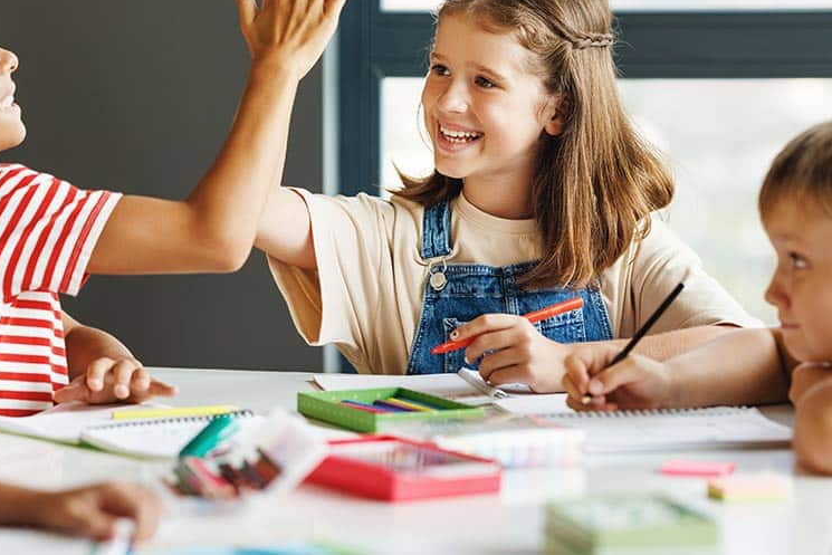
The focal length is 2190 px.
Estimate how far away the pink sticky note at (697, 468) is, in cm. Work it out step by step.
Edge pixels: (660, 467), (734, 471)
Physical span across the line of sight ≈ 5.4 cm
Span in the image = √((734 − 660)² + (471 − 467)²) = 74 px
Depth = focal length × physical span ÷ span in the image = 2190 × 5.4 ÷ 74 = 159.8 cm
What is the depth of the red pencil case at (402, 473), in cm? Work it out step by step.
Edge pixels: (316, 465), (501, 488)
Physical span across the line of sight ≈ 12.8 cm
Span in the image = √((501 − 316)² + (488 − 465)²) = 186 px
Depth = focal length × physical span ÷ span in the image = 2190 × 12.8 ÷ 186 = 150.7 cm
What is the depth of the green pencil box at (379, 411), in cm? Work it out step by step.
Edge pixels: (303, 417), (480, 407)
Physical span across the line of sight ≈ 13.9 cm
Span in the image = √((480 − 303)² + (417 − 407)²) = 177 px
Depth = focal length × physical span ÷ span in the image = 2190 × 13.9 ÷ 177 = 172.0 cm
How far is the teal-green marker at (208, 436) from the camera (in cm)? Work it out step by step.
Edge pixels: (185, 458), (232, 413)
Physical span across the line of sight ≈ 4.8 cm
Span in the image = √((232 − 185)² + (458 − 413)²) = 65 px
Depth = focal length × physical span ÷ span in the image = 2190 × 4.8 ÷ 65 = 161.7 cm
